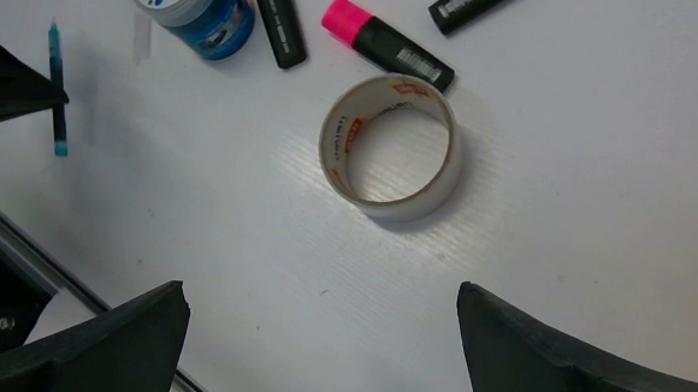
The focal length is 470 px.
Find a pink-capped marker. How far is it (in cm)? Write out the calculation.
Location: (354, 25)
Opposite edges: (377, 64), (398, 32)
Apparent span = sqrt((398 - 377)^2 + (64 - 32)^2) = 38 px
True span: about 2.5 cm
Depth = focal length * true span / apparent span = 470 * 2.5 / 38 = 30.9 cm
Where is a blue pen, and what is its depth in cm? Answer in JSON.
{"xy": [54, 39], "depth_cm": 42.2}
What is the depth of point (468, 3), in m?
0.31
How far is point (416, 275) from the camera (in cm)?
30.8
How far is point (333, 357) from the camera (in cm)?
31.7
